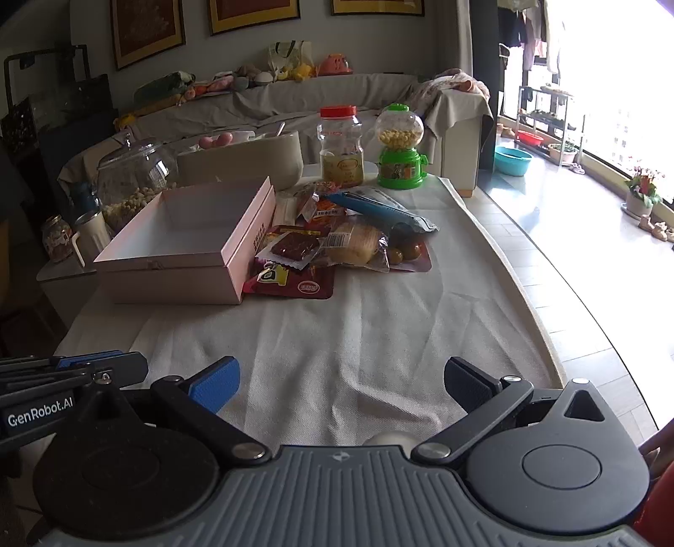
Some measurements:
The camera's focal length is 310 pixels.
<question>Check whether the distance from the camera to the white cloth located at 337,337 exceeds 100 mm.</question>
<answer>yes</answer>
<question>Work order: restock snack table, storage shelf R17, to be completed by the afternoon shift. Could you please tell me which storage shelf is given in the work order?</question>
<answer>Shelf R17</answer>
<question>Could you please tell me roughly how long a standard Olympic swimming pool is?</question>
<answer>A standard Olympic swimming pool is 50 metres long.</answer>
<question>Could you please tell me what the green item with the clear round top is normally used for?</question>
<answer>It is normally used for holding and dispensing small sweets or snacks.</answer>
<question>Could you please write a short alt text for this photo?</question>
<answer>A robot gripper faces a cloth-covered table with packaged snacks, jars and an open pink box in a living room.</answer>
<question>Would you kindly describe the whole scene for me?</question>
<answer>A black gripper with a GenRobot.AI label is in front of a table covered with a pale grey cloth. On the table are an open pink box, a pile of packaged snacks and several containers. Behind it are a covered sofa and framed pictures, with a bright window area on the right.</answer>
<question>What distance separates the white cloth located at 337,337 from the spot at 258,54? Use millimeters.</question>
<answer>approximately 2405 mm</answer>
